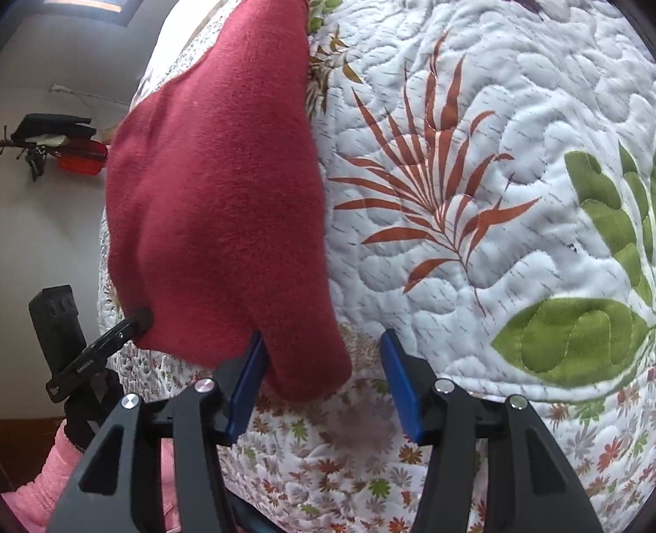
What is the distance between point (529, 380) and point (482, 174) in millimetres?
80

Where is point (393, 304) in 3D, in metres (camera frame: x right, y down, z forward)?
(0.031, 0.018, 0.120)

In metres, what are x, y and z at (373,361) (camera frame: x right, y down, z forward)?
(0.023, 0.048, 0.126)

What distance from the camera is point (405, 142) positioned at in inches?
4.22

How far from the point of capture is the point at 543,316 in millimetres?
68

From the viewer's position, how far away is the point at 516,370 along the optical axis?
0.074 metres

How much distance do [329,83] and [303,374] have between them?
158 millimetres

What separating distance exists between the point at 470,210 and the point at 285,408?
0.149m

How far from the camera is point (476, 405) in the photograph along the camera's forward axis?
0.065m

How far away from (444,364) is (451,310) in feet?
0.082

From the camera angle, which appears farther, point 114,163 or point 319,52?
point 114,163

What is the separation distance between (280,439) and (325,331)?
0.312 ft

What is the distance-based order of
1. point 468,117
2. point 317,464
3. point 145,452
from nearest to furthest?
point 145,452 < point 468,117 < point 317,464

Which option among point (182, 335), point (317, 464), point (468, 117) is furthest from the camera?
point (182, 335)

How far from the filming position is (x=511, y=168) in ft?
0.247

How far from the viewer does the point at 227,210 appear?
0.106 metres

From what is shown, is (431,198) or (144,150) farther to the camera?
(144,150)

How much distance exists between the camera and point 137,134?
188mm

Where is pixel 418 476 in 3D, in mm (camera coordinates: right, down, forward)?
(49, 113, 102)

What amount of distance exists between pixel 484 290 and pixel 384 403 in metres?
0.075

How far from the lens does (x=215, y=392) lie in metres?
0.074

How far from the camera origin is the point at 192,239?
121 mm
